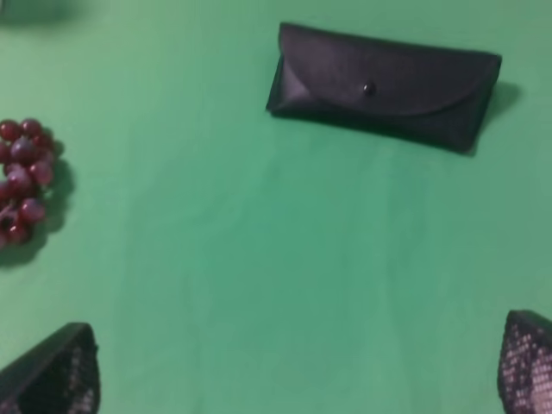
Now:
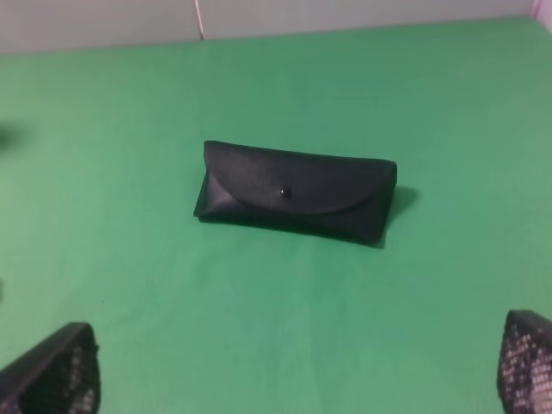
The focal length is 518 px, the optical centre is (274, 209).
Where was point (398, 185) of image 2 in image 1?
[499, 81]
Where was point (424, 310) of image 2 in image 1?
[514, 228]
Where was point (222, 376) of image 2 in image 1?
[293, 282]
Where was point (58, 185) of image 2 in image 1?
[125, 68]
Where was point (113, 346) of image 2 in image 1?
[186, 243]
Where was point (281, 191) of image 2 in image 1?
[364, 86]
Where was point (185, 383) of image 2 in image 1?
[257, 286]
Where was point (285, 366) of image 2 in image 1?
[357, 278]
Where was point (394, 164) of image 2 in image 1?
[499, 58]
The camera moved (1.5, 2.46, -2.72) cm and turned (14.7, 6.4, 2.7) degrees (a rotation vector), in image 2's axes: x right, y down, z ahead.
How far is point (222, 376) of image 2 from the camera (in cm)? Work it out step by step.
Same point in image 1: (293, 282)
Lens distortion: small
Without the rotation = (293, 282) rotated by (-14.7, -6.4, -2.7) degrees = (241, 427)
Shift in y = 427 - 376 = 51 px
Pixels from centre = 427 - 209 = 218 px
Depth = (focal length * move down - pixels from centre * move ahead) / shift = (518 * 2.46 - 218 * (-2.72)) / 51 = (1274.28 - (-592.96)) / 51 = 1867.24 / 51 = 36.6 cm
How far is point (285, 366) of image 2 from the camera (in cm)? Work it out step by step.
Same point in image 1: (357, 278)
Lens distortion: small
Without the rotation = (357, 278) rotated by (-14.7, -6.4, -2.7) degrees = (308, 417)
Shift in y = 417 - 366 = 51 px
Pixels from centre = 417 - 209 = 208 px
Depth = (focal length * move down - pixels from centre * move ahead) / shift = (518 * 2.46 - 208 * (-2.72)) / 51 = (1274.28 - (-565.76)) / 51 = 1840.04 / 51 = 36.1 cm
